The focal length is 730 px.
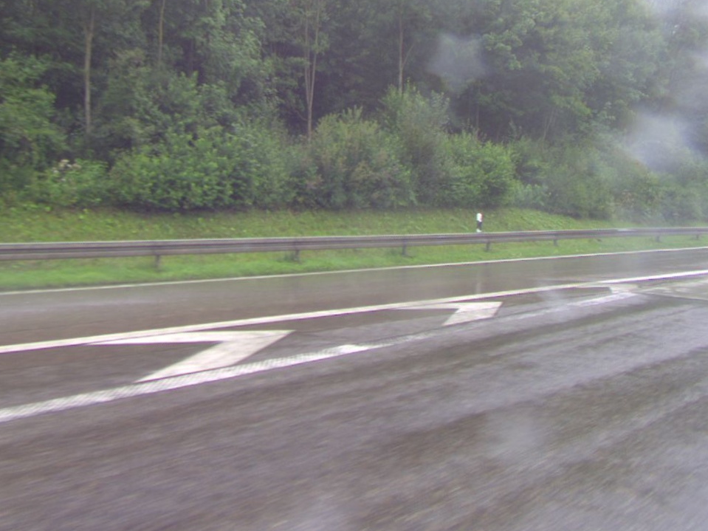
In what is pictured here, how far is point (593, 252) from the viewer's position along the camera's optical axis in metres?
25.8

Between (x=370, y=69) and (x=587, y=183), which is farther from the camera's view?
(x=370, y=69)

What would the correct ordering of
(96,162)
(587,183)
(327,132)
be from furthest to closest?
1. (587,183)
2. (327,132)
3. (96,162)

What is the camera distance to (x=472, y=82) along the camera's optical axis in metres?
40.7

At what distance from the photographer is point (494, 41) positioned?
129 ft

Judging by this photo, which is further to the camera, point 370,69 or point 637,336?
point 370,69

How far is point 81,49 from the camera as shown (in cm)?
2128

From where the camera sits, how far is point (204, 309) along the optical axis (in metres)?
10.2

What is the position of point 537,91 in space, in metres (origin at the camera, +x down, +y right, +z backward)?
(-9.04, 9.68, -41.73)

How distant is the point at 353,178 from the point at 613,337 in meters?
17.3

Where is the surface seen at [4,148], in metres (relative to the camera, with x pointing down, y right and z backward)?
(-2.96, -9.21, -18.00)

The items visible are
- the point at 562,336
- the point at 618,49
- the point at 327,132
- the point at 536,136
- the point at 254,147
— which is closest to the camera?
the point at 562,336

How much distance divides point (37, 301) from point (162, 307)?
73.2 inches

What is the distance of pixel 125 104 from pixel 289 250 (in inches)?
331

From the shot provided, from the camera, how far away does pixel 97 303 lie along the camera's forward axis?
10.5 metres

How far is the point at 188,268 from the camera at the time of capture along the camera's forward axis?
1552 centimetres

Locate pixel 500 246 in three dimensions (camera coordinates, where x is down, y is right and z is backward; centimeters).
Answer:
(-62, 441, -2437)

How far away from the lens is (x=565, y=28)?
137 ft

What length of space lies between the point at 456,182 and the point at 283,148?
8349 millimetres

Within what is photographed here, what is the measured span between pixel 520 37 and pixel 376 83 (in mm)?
7685

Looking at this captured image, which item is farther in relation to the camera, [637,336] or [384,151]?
[384,151]

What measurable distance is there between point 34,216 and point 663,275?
48.9 feet

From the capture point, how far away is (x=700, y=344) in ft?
29.5
